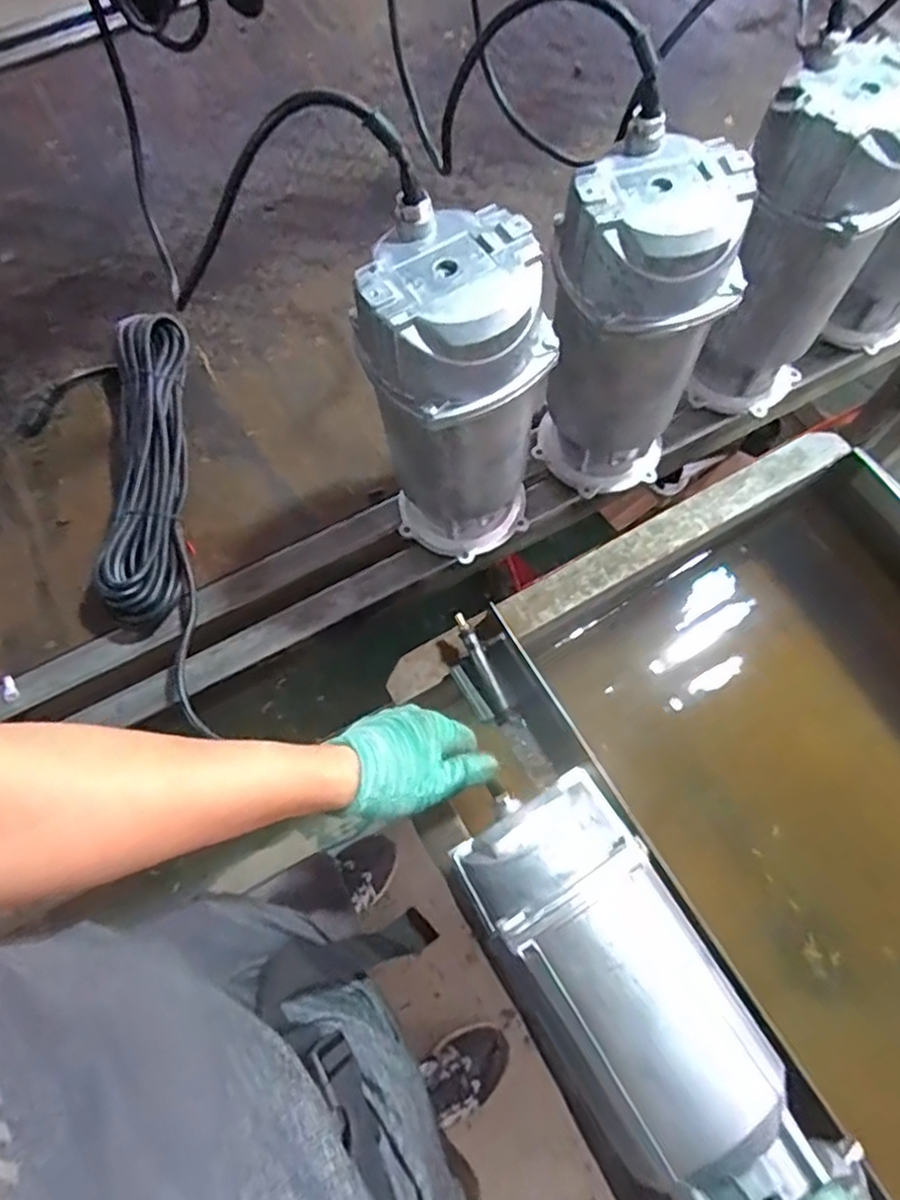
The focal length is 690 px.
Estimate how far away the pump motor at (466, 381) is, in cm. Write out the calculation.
Edges: (422, 200), (483, 555)
True size ≈ 30.0 cm
Size in pixels = √((483 - 422)² + (555 - 200)²) = 360 px
Depth = focal length × true size / size in pixels = 690 × 30.0 / 360 = 57.5 cm
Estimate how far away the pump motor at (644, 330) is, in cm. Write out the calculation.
Edges: (663, 115), (617, 492)
True size ≈ 32.9 cm
Size in pixels = √((663 - 617)² + (492 - 115)²) = 380 px
Depth = focal length × true size / size in pixels = 690 × 32.9 / 380 = 59.7 cm
